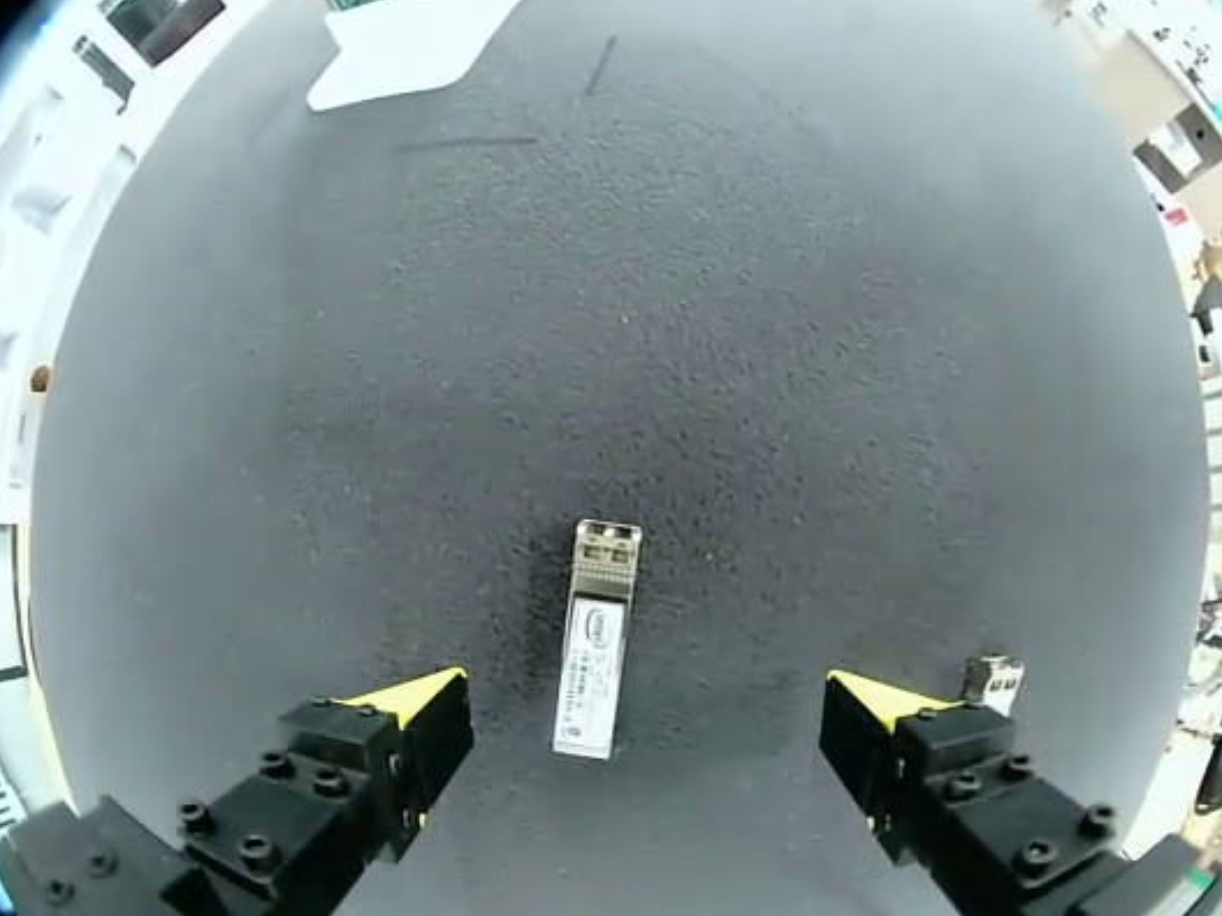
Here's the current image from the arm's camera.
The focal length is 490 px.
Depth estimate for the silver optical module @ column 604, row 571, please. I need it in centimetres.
10.6

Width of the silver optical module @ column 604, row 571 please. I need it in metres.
0.013

